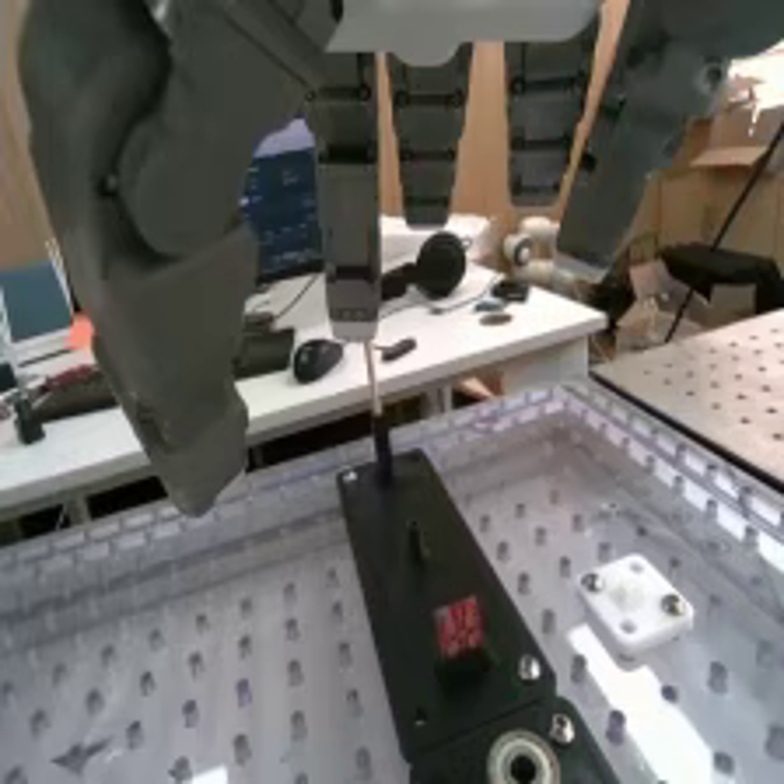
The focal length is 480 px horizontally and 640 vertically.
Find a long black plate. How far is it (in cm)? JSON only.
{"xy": [439, 579], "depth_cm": 26.1}
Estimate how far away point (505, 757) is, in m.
0.163
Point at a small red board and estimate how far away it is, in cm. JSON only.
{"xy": [460, 624], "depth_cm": 21.3}
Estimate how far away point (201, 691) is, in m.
0.236
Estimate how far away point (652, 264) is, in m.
2.491
